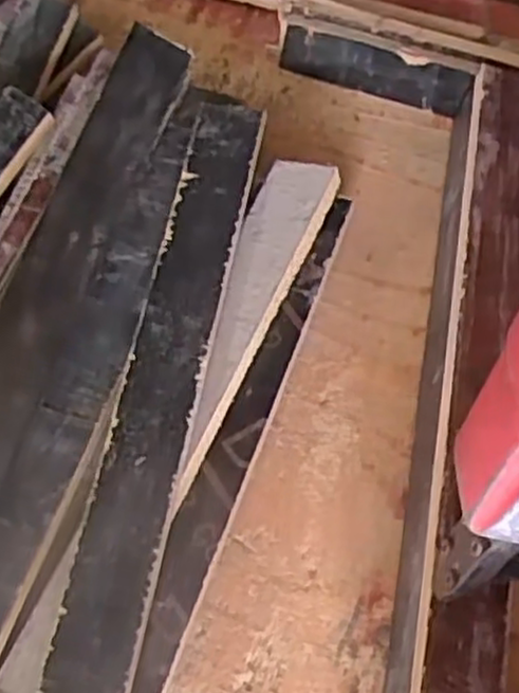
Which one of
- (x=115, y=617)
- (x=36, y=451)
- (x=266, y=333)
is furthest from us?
(x=266, y=333)

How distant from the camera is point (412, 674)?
388 mm

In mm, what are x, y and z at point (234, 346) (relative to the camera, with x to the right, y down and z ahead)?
(-16, 0, 488)

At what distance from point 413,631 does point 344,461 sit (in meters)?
0.125

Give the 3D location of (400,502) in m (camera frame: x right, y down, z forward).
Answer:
(0.090, 0.100, 0.489)

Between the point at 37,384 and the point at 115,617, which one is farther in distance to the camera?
the point at 37,384

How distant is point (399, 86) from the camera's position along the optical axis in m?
0.632

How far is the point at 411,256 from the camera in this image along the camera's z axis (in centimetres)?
57.4

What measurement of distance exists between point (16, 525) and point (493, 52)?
0.484m

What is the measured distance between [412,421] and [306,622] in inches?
5.94

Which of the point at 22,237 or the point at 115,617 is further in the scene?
the point at 22,237

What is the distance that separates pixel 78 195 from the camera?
51.6cm

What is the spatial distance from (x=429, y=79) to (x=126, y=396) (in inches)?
13.90

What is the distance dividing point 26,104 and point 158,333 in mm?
209

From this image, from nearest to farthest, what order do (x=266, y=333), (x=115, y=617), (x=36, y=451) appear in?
1. (x=115, y=617)
2. (x=36, y=451)
3. (x=266, y=333)

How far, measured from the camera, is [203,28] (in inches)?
26.90

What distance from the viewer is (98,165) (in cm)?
52.9

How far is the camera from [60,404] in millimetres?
465

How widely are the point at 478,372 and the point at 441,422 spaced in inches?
1.51

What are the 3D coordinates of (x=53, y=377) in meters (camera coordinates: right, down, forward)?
(-0.124, 0.019, 0.468)

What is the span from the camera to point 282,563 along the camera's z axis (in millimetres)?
470

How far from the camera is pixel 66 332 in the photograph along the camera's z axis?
0.481m

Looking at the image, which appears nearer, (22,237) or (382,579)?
(382,579)
